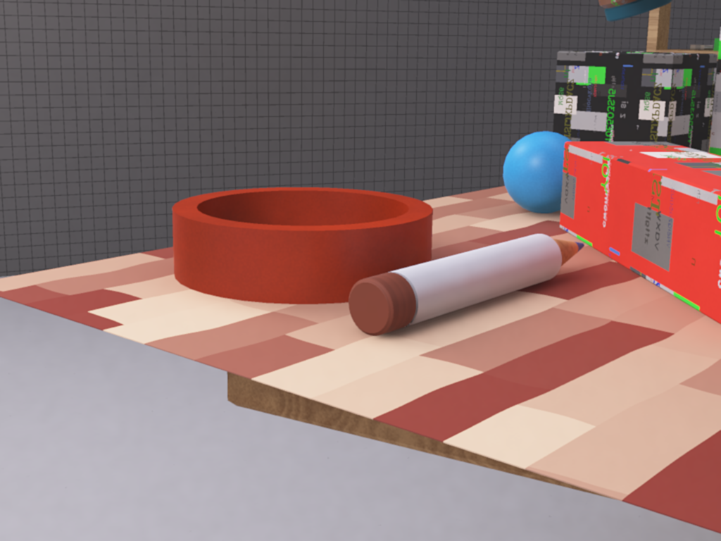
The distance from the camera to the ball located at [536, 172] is 48.1 centimetres.
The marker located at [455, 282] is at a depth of 31.1 centimetres.
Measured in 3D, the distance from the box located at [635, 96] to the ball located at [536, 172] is 13.8 centimetres.
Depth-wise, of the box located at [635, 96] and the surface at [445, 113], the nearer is the box located at [635, 96].
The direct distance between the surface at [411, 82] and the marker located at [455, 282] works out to 307.3 centimetres.
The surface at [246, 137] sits 314.5 centimetres from the camera.
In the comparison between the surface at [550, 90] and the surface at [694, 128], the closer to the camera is the surface at [694, 128].
